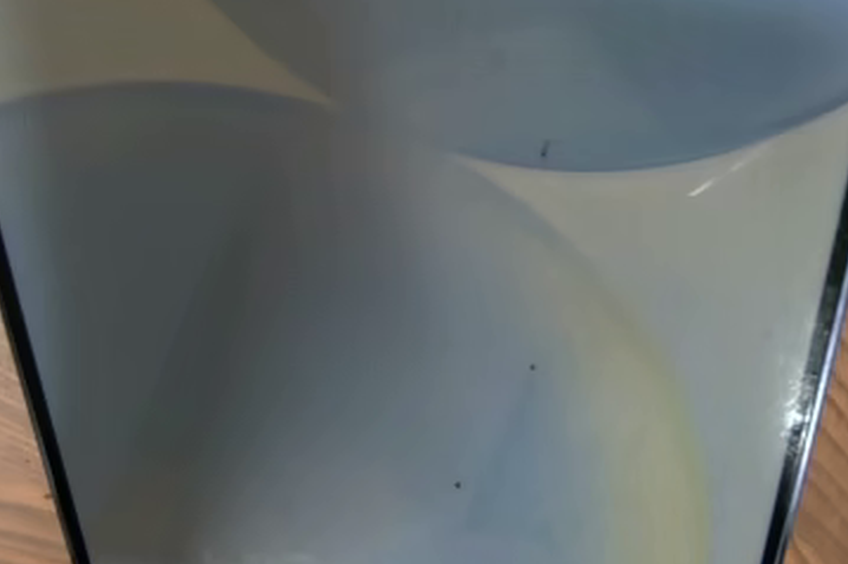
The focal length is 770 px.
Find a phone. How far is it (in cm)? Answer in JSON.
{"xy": [421, 197], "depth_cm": 6.2}
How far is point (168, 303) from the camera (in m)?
0.066
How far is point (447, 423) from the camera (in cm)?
7.0
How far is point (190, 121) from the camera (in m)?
0.060
